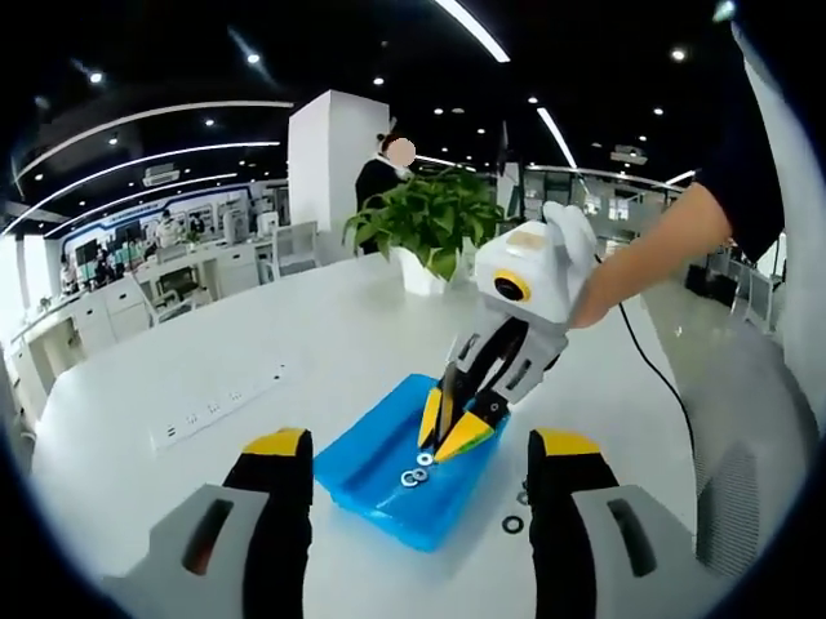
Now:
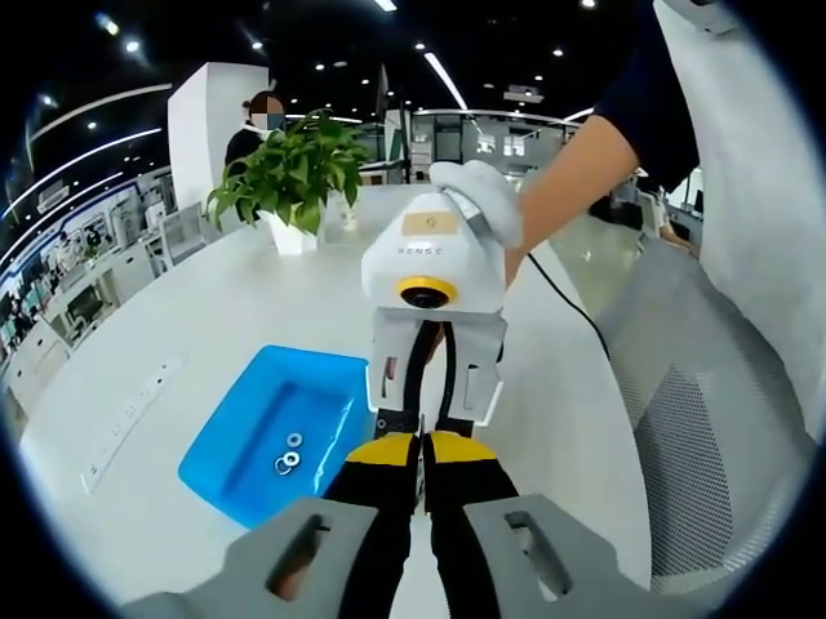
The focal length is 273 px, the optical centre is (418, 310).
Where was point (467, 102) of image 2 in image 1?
[576, 160]
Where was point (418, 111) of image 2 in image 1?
[530, 166]
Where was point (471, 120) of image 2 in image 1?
[579, 179]
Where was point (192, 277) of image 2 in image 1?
[314, 291]
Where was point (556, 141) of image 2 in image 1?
[659, 206]
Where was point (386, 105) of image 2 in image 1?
[505, 159]
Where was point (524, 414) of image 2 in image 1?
[618, 466]
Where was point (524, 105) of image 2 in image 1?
[629, 166]
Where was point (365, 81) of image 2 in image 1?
[481, 131]
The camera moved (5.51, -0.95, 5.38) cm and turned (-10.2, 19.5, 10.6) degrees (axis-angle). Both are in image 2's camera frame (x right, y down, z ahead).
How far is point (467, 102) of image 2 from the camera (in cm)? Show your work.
Same point in image 1: (576, 160)
Lens distortion: too large to triangulate
Depth ~ 445.5 cm
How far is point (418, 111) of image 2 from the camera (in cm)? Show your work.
Same point in image 1: (530, 166)
Lens distortion: too large to triangulate
Depth ~ 475.6 cm
